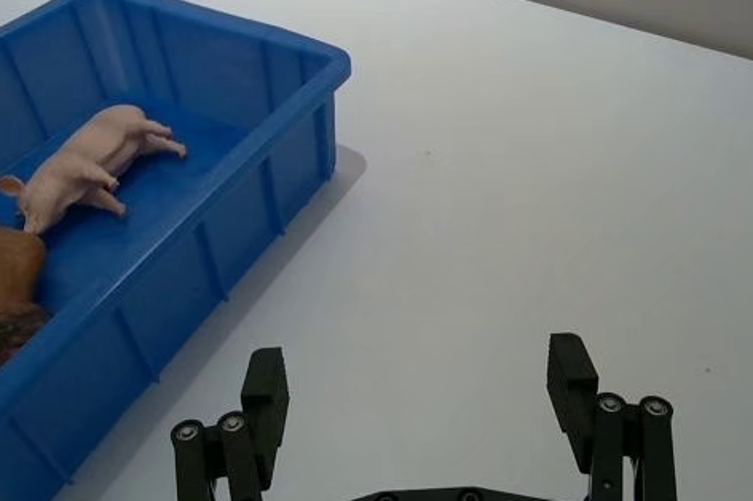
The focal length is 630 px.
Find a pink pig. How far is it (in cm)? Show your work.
Location: (77, 174)
Opposite edges: (26, 219), (166, 127)
Size in pixels = √((166 − 26)² + (219 − 127)²) = 168 px
Actual size ≈ 8.6 cm
Depth = focal length × actual size ÷ size in pixels = 630 × 8.6 ÷ 168 = 32.2 cm
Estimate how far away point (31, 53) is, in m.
0.336
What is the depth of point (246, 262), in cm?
29.9
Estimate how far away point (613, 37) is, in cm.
48.0
